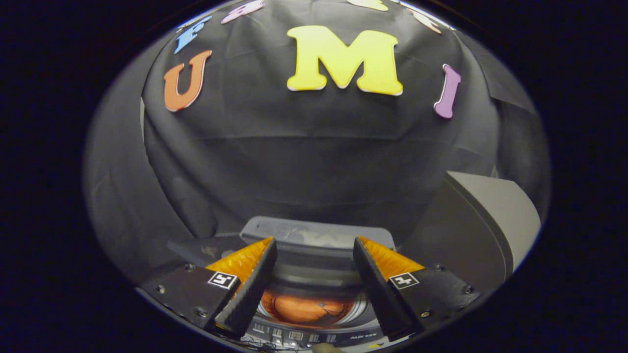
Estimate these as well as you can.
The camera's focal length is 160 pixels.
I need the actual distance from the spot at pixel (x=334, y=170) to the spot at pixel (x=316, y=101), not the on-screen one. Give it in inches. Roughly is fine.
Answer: Around 11in
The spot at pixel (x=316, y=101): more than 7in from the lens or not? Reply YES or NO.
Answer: YES
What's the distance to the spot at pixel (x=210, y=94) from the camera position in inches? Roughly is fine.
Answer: Around 16in
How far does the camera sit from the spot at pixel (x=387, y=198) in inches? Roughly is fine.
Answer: Around 26in
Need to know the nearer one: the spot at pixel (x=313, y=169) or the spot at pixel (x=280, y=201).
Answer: The spot at pixel (x=313, y=169)
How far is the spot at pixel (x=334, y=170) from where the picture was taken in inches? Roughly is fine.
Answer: Around 23in
